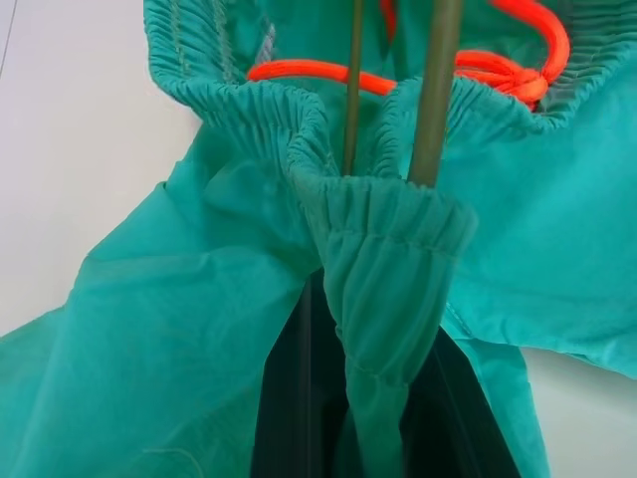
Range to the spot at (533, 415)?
0.117 metres

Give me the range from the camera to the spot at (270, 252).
0.112 metres

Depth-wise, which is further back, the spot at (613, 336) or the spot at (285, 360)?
the spot at (613, 336)

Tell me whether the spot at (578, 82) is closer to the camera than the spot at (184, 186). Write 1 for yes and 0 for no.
1

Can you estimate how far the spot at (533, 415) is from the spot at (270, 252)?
0.094 metres

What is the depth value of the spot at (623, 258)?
0.120 metres

